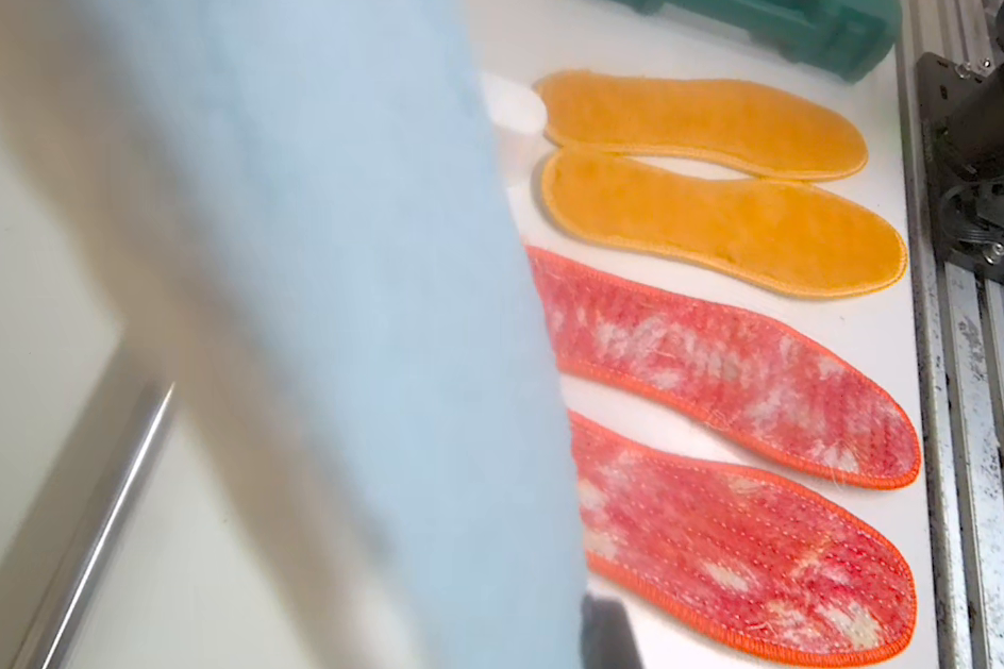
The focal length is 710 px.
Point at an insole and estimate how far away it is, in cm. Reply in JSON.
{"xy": [708, 358], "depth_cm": 36.2}
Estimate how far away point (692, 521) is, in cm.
31.7
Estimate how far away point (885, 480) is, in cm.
35.4
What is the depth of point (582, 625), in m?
0.084
